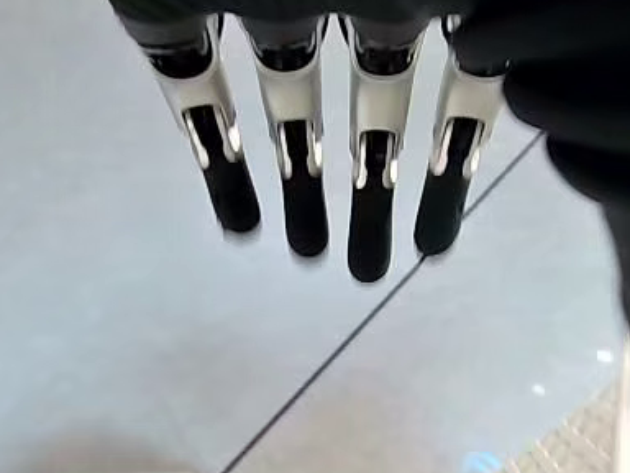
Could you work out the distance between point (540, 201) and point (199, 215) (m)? roughly 0.455 m
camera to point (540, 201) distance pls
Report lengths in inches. roughly 26.2 in
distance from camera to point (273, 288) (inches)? roughly 25.9 in
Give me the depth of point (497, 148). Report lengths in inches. roughly 26.6 in
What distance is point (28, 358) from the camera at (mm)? roughly 642 mm
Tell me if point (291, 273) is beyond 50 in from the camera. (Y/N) N
